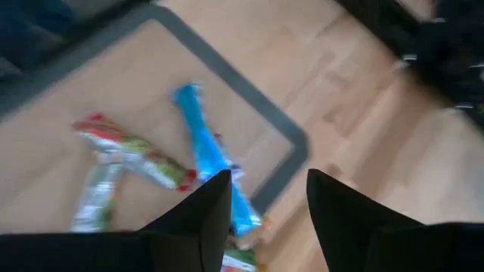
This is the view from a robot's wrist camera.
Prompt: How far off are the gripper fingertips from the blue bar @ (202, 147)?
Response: 15.0 centimeters

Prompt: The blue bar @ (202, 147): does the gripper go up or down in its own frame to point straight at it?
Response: down

